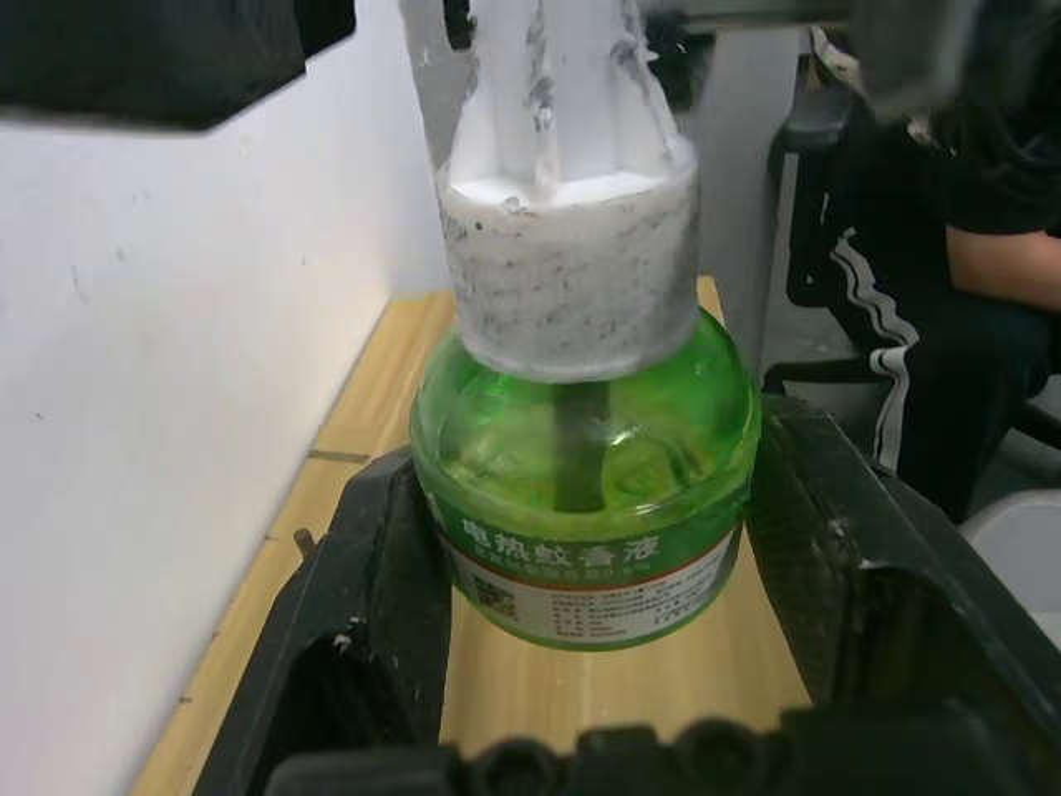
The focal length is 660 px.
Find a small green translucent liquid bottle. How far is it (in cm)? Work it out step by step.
Position in the image: (539, 543)
Edges: (428, 500), (750, 474)
Span in pixels = √((750 − 428)² + (500 − 474)²) = 323 px
Physical span ≈ 3.7 cm
Depth = focal length × physical span ÷ span in pixels = 660 × 3.7 ÷ 323 = 7.6 cm
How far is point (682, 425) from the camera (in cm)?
6.9
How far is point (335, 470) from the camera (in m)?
0.36
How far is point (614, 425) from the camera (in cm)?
6.7
